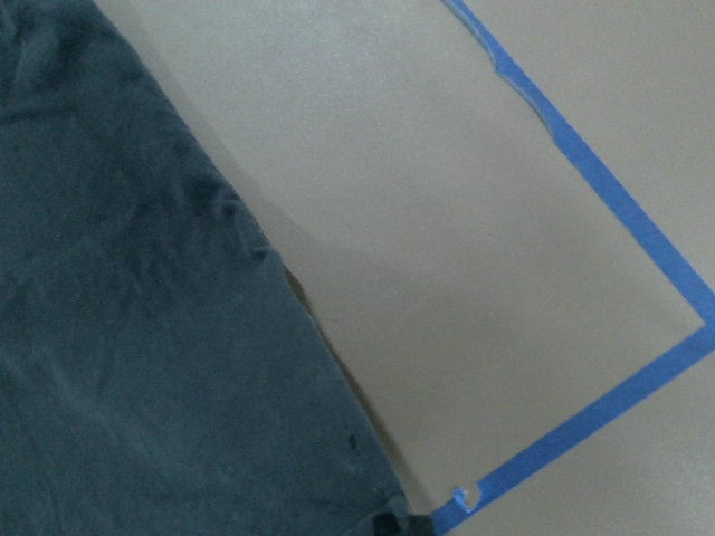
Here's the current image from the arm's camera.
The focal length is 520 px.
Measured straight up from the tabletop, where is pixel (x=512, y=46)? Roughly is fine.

0 cm

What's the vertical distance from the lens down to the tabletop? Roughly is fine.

23 cm

